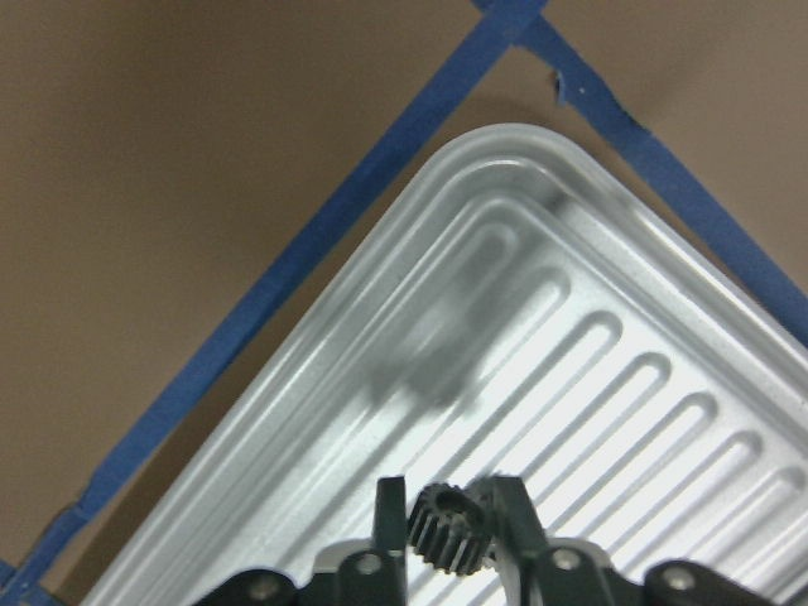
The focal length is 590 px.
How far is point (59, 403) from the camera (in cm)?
18.2
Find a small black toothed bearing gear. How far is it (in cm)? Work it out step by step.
Position in the image: (450, 535)
Opposite edges: (435, 566), (465, 493)
Apparent size = √((465 - 435)² + (566 - 493)²) = 79 px
Physical size ≈ 1.9 cm
Depth = focal length × physical size / apparent size = 590 × 1.9 / 79 = 14.2 cm
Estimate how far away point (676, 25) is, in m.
0.15
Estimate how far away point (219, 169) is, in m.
0.16
